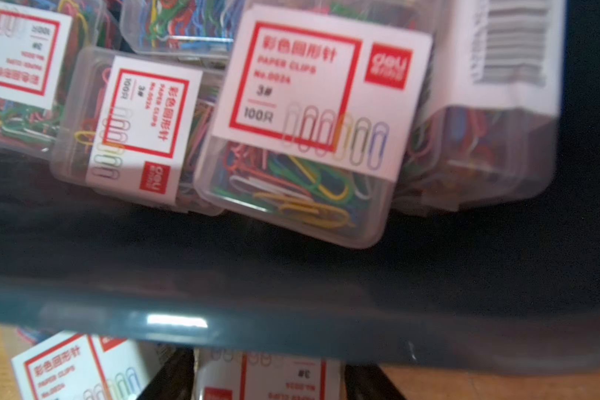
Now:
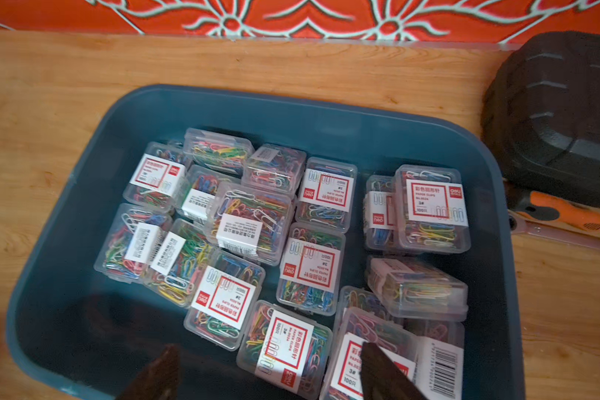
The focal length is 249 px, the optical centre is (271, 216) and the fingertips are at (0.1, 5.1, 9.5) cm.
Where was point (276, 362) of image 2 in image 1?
[127, 153]
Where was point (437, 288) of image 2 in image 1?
out of view
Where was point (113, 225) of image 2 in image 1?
out of view
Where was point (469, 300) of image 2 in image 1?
out of view
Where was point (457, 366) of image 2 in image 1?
[551, 7]
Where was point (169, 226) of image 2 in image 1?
out of view
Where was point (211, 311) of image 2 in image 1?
out of view
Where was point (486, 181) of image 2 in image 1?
out of view
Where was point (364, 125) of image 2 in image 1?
out of view
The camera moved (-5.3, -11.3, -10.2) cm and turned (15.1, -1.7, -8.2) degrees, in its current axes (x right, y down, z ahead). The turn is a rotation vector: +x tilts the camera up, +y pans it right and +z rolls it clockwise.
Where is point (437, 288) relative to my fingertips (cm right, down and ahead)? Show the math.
In image 1: out of view, so can't triangulate
Depth by eye ~ 17.3 cm
Right of the camera ~ 11.6 cm
Down from the camera ~ 4.7 cm
Offset = (right, down, depth) - fingertips = (11.6, 4.7, 17.3) - (0.1, 5.1, 9.5) = (11.5, -0.4, 7.8) cm
Would closing now pinch that exact spot? no
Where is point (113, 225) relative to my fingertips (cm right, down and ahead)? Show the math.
In image 1: out of view, so can't triangulate
Depth by eye ~ 25.7 cm
Right of the camera = (x - centre x) * depth / focal length = (113 - 271) * 25.7 / 249 = -16.3 cm
Down from the camera = (y - centre y) * depth / focal length = (225 - 216) * 25.7 / 249 = 0.9 cm
Offset = (right, down, depth) - fingertips = (-16.3, 0.9, 25.7) - (0.1, 5.1, 9.5) = (-16.4, -4.2, 16.2) cm
Would closing now pinch that exact spot? no
